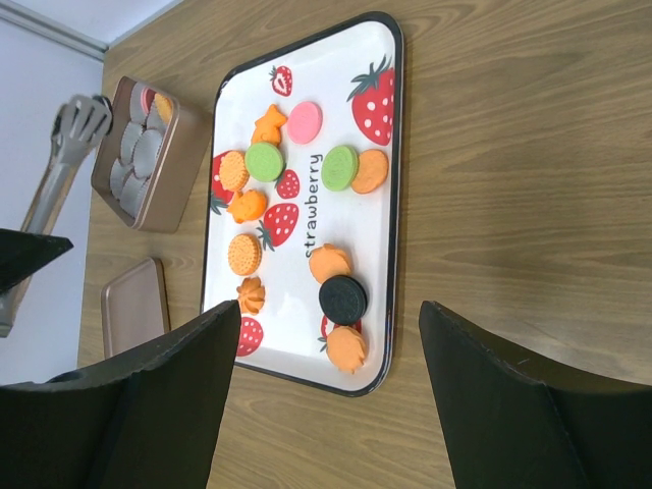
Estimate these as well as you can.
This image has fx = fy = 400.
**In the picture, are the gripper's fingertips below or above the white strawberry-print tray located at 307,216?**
Below.

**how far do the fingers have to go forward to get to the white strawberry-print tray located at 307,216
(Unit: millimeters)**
206 millimeters.

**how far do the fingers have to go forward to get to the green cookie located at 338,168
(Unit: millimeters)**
218 millimeters.

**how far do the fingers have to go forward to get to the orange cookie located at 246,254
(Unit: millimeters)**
198 millimeters.

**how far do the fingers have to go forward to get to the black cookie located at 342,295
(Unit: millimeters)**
110 millimeters.

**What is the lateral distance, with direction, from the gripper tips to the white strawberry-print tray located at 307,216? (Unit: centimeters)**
2.3 centimeters to the left.

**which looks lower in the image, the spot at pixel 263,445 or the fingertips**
The spot at pixel 263,445.

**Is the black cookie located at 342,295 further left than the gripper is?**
Nope.

